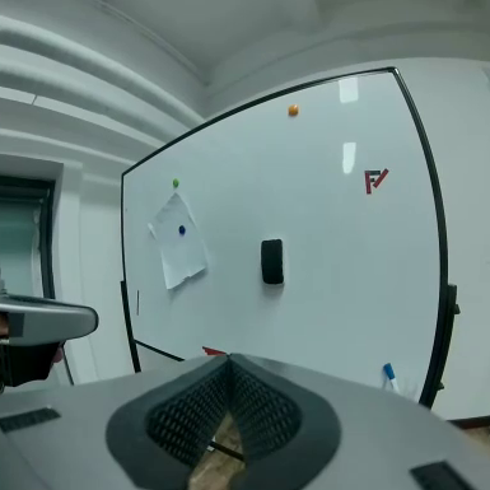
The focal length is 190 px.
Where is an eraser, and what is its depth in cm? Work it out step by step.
Position in the image: (273, 261)
Edge pixels: (272, 239), (272, 284)
Size in pixels = 284 − 239 = 45 px
True size ≈ 11.3 cm
Depth = focal length × true size ÷ size in pixels = 190 × 11.3 ÷ 45 = 47.7 cm
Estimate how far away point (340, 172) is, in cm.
40.7
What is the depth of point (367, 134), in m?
0.362
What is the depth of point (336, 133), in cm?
40.1
